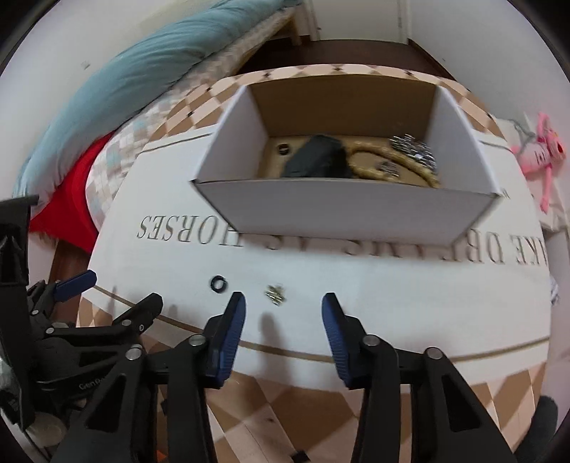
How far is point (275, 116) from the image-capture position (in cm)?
19.1

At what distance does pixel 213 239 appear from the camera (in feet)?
0.608

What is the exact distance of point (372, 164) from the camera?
0.579 ft

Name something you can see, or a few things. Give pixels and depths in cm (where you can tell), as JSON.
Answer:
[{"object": "open white cardboard box", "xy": [342, 214], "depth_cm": 12.5}, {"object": "counter", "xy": [392, 296], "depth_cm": 13.4}, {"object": "black ring", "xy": [218, 284]}]

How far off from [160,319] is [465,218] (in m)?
0.244

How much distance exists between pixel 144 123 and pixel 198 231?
320 millimetres

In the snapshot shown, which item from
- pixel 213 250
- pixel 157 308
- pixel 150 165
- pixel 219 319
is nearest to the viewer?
pixel 219 319

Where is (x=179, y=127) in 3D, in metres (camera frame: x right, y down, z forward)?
(-0.168, -0.186, 0.292)

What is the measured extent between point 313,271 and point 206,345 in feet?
0.313

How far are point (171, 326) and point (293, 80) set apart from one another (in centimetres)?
23.5

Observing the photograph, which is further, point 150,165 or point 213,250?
point 150,165

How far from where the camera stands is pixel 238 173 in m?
0.167

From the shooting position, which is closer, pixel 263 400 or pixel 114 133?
pixel 263 400

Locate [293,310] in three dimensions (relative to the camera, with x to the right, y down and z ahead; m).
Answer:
(0.007, 0.047, 0.146)

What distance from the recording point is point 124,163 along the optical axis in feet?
0.965

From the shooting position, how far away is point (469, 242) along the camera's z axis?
13.1cm

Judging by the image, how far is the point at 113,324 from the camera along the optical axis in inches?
4.02

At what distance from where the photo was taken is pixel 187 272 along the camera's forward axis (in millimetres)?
178
